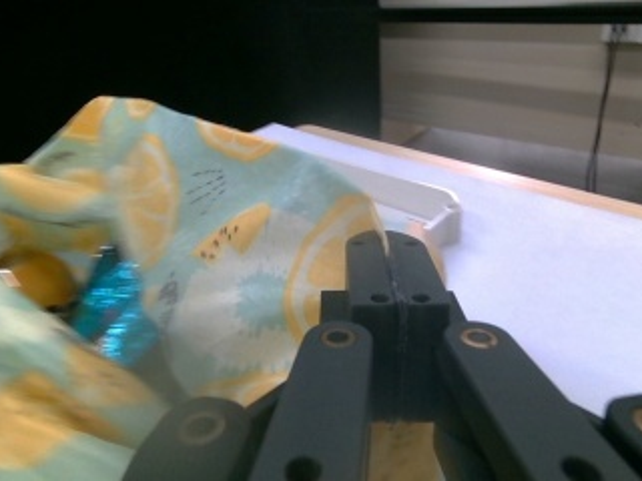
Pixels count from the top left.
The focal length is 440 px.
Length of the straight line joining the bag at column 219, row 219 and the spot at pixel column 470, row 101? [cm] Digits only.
164
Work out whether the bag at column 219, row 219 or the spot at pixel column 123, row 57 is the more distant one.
spot at pixel column 123, row 57
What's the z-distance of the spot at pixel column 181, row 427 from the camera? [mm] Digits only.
53
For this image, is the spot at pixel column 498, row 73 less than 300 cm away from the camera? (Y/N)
Y
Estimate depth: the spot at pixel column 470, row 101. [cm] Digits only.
159
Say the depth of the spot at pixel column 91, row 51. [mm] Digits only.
1055
